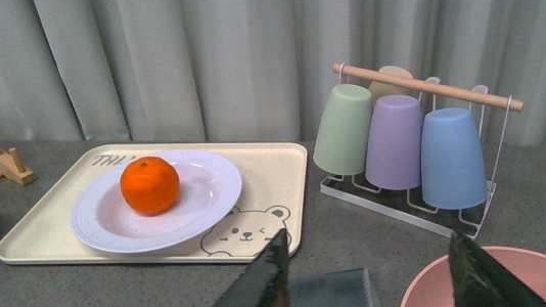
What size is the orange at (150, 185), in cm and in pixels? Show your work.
Physical size ≈ 8.0 cm
Opposite edges: (137, 159), (163, 211)
Size in pixels = √((163 - 137)² + (211 - 159)²) = 58 px
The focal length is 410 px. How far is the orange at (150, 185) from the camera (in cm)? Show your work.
Depth = focal length · physical size / size in pixels = 410 · 8.0 / 58 = 56.6 cm
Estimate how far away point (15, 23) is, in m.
0.639
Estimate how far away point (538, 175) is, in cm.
66.3
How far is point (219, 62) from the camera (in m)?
0.677
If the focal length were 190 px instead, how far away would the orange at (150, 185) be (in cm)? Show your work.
Depth = focal length · physical size / size in pixels = 190 · 8.0 / 58 = 26.2 cm
